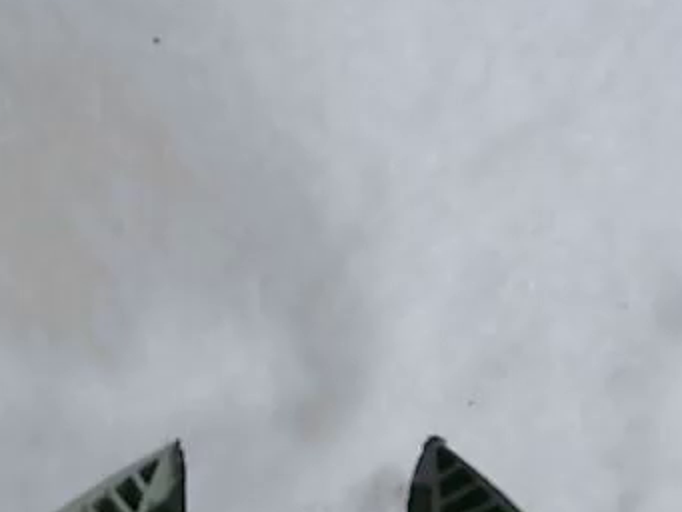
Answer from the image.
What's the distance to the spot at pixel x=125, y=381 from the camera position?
13.2 cm

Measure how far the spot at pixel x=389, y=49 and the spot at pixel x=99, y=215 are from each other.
4.7 cm

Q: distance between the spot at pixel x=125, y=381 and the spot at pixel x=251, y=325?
2.1 cm

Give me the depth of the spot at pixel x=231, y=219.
13.1 cm

